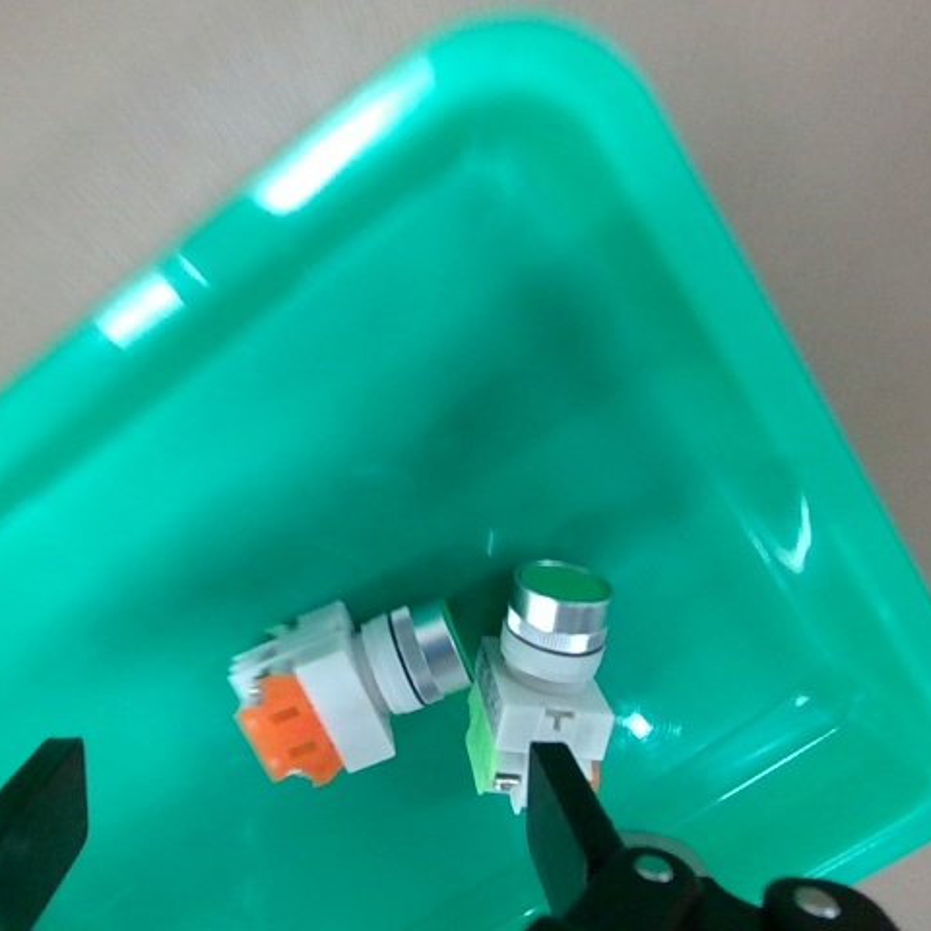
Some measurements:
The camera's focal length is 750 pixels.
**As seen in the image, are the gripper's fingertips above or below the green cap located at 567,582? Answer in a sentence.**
In the image, the gripper's fingertips are below the green cap located at 567,582.

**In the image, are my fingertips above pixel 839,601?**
No.

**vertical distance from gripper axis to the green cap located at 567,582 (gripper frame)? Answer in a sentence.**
Nudge it 0.028 m up.

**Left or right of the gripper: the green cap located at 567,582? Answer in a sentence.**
For the green cap located at 567,582, it's right.

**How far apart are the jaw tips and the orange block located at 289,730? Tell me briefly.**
Around 0.041 m, I'd say.

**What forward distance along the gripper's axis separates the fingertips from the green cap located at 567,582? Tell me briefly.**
Roughly 0.045 m.

